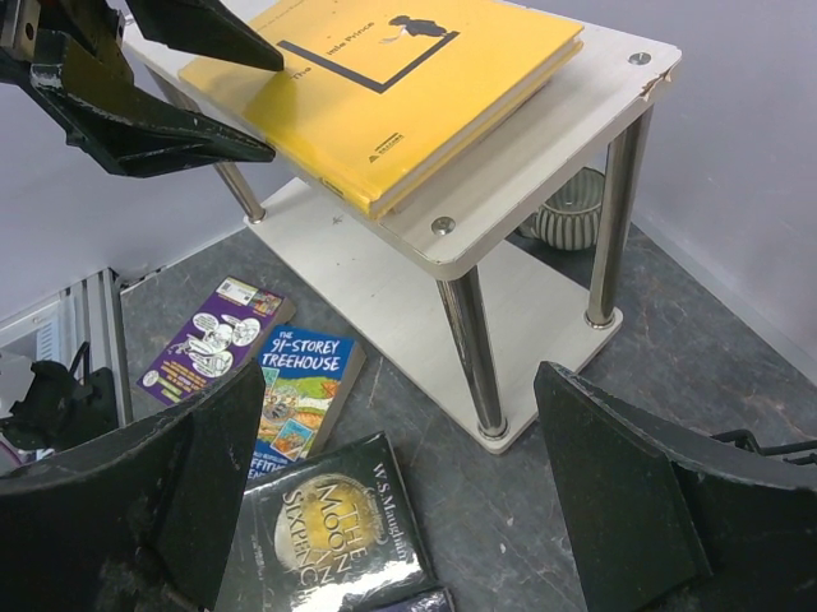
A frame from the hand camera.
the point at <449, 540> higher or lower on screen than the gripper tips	lower
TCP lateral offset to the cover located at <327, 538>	0.07 m to the left
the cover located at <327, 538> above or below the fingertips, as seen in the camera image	below
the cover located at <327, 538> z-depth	0.49 m
